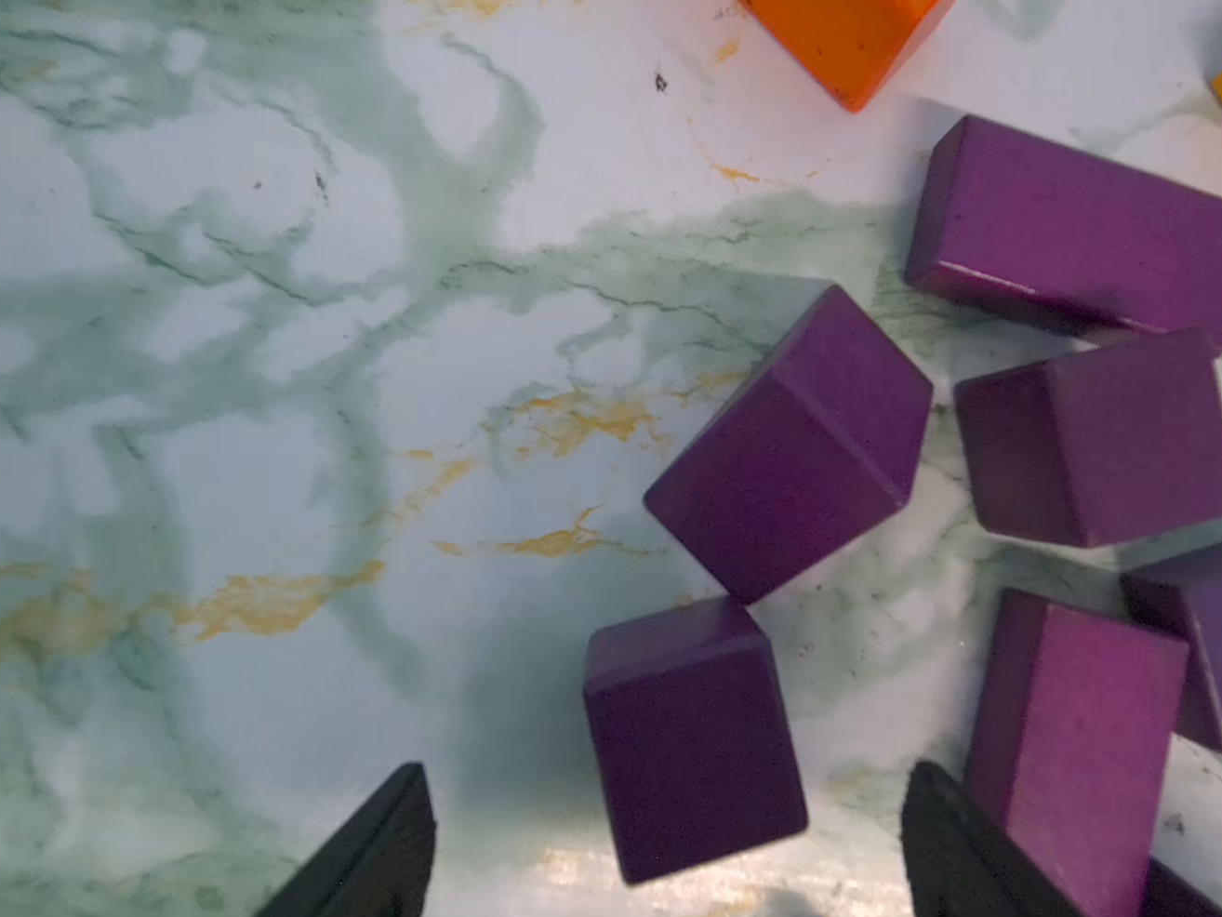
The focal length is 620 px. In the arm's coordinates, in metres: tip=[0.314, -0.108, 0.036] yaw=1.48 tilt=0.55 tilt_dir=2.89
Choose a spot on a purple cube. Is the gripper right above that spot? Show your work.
Purple cube: pixel (700, 722)
Where the gripper would land: (656, 794)
Gap right in the image ~ 0.006 m
Gap up in the image ~ 0.011 m
Image right, in the arm's axes = (cos(yaw), sin(yaw)) = (cos(1.48), sin(1.48)) = (0.091, 0.996)
Image up, in the arm's axes = (-sin(yaw), cos(yaw)) = (-0.996, 0.091)
Move = gap right * image right + gap up * image up = 0.006 * (0.091, 0.996) + 0.011 * (-0.996, 0.091) = (-0.010, 0.007) m
New position = tip + move = (0.314, -0.108) + (-0.010, 0.007) = (0.304, -0.101) m
Distance to move = sqrt((-0.010)**2 + 0.007**2) = 0.012 m
Lined up (within 0.02 m)? 0.012 < 0.02, so yes
